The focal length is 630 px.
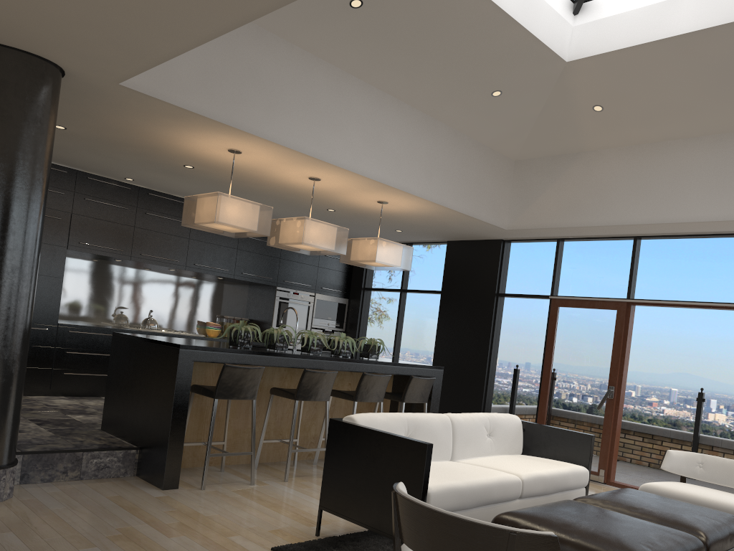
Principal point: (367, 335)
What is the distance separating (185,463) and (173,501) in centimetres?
101

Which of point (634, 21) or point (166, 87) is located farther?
point (634, 21)

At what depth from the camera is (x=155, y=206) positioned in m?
7.62

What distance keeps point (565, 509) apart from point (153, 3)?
3310mm

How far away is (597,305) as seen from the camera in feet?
23.4

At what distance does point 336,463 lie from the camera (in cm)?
392

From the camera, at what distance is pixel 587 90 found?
5.89m

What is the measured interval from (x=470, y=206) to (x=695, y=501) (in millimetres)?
3722

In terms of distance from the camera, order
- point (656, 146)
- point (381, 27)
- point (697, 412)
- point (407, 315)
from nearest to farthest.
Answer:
point (381, 27)
point (656, 146)
point (697, 412)
point (407, 315)

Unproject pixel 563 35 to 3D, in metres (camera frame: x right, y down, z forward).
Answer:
(1.70, -2.61, 5.49)

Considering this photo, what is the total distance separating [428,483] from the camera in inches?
136

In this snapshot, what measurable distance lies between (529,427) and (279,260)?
4.91 metres

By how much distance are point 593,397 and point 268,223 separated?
4109mm

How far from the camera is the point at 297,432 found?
5901 millimetres

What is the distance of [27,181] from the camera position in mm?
3860

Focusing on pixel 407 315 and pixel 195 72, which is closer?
pixel 195 72

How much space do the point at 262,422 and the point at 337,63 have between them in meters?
3.25

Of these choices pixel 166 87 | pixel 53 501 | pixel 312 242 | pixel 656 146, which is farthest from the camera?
pixel 656 146

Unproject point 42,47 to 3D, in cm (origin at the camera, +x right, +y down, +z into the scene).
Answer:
(-190, -169, 370)

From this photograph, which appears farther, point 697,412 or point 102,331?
point 697,412

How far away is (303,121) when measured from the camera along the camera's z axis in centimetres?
523

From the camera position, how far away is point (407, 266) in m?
6.70

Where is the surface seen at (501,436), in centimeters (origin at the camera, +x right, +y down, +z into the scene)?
(106, 79, 499)
